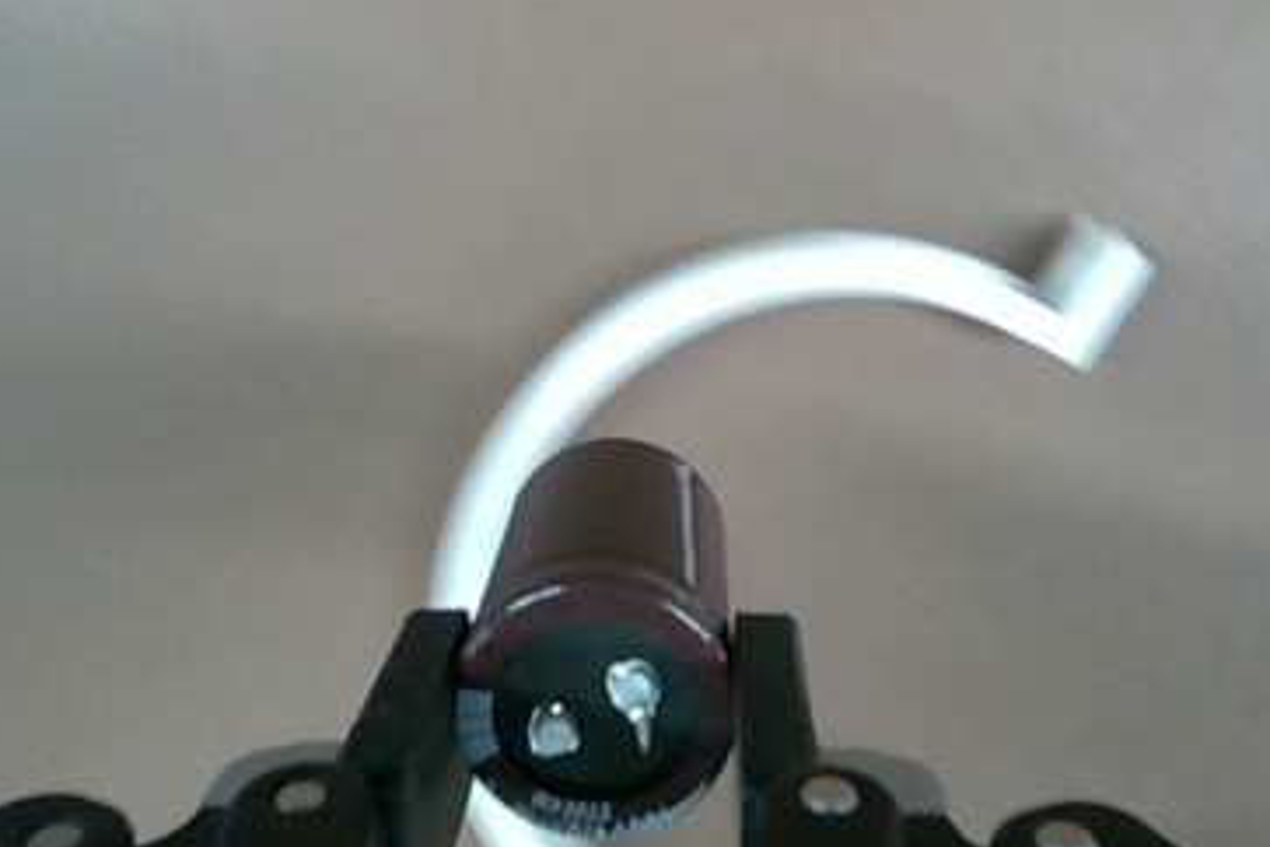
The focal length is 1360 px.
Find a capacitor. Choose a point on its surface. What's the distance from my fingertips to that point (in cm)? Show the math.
Where the fingertips would meet: pixel (597, 741), depth ~ 16.4 cm
Capacitor: pixel (596, 659), depth ~ 14.6 cm
Forward = object depth - fingertip depth = 14.6 - 16.4 = -1.8 cm
Right of the fingertips ~ 0.1 cm
Down from the fingertips ~ -1.6 cm
Straight-line distance = sqrt(forward**2 + right**2 + down**2) = sqrt((-1.8)**2 + 0.1**2 + (-1.6)**2) = 2.4 cm
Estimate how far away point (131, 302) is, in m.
0.28
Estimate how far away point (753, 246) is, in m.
0.28
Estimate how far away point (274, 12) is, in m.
0.28
